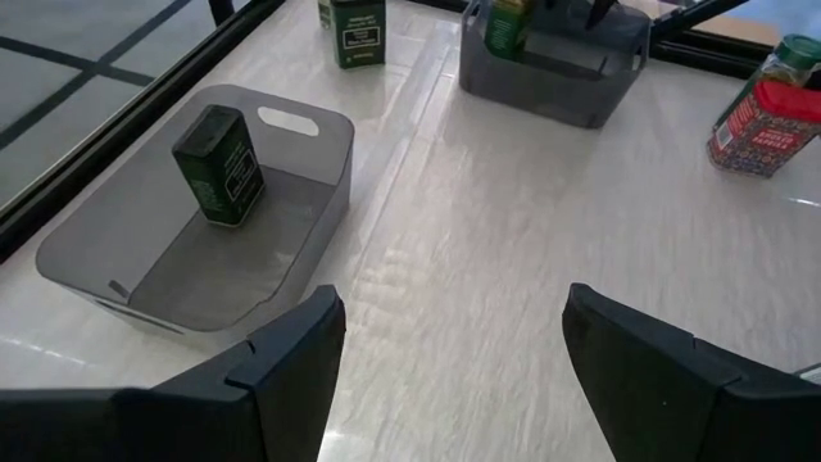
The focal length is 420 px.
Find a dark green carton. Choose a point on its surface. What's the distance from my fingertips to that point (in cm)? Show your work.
Where the fingertips would meet: pixel (452, 309), depth ~ 11.0 cm
Dark green carton: pixel (214, 155), depth ~ 32.8 cm
Ahead = object depth - fingertip depth = 32.8 - 11.0 = 21.8 cm
Right of the fingertips ~ -16.8 cm
Down from the fingertips ~ -8.3 cm
Straight-line distance = sqrt(ahead**2 + right**2 + down**2) = sqrt(21.8**2 + (-16.8)**2 + (-8.3)**2) = 28.7 cm
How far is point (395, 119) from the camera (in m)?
0.486
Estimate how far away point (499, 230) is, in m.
0.400
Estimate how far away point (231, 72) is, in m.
0.525
